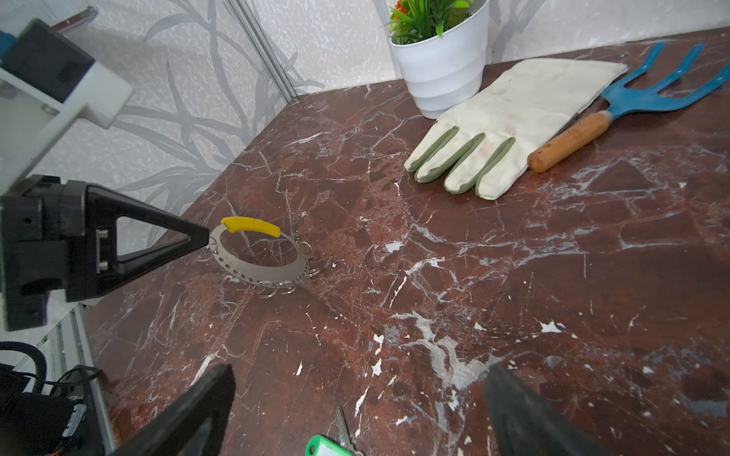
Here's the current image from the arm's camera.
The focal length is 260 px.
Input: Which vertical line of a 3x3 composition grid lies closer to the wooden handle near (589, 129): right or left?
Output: right
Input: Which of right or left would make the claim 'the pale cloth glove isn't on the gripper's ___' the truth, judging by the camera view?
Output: left
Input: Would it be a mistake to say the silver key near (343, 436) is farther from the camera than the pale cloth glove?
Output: yes
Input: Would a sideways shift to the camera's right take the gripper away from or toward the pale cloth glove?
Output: toward
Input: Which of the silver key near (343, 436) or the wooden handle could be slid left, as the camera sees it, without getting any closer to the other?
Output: the silver key
